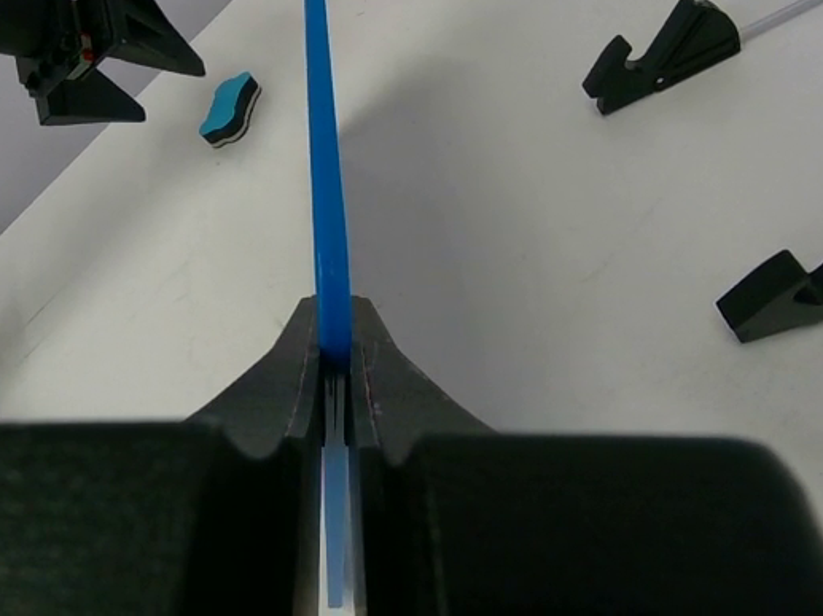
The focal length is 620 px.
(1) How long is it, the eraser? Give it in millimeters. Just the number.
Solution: 76
